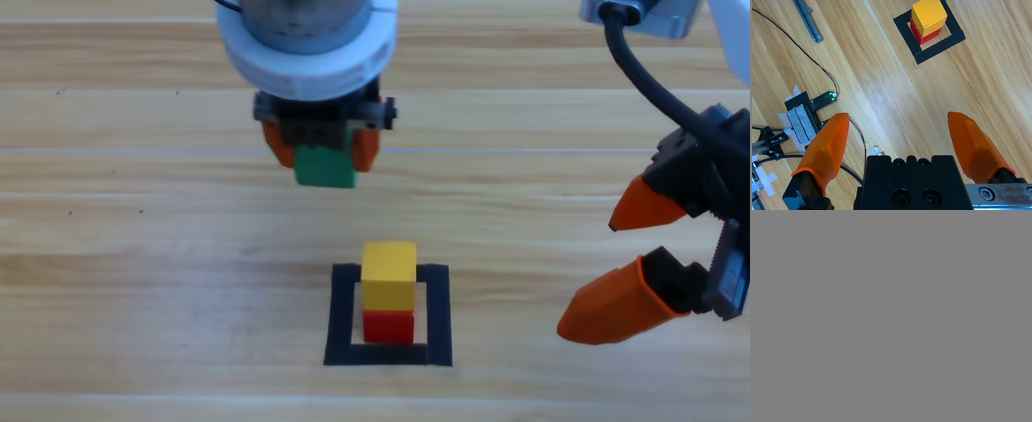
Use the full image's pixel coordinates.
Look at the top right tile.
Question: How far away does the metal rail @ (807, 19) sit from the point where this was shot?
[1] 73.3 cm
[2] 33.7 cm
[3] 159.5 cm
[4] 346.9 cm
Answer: [2]

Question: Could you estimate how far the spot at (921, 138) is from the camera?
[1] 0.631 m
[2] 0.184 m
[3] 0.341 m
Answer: [3]

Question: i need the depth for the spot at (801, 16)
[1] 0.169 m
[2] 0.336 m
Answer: [2]

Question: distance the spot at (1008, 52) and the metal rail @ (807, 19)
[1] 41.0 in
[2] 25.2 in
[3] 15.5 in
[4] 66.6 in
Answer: [3]

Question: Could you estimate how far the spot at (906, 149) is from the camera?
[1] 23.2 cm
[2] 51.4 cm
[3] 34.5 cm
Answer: [3]

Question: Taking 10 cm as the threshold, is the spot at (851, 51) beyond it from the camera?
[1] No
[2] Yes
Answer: [2]

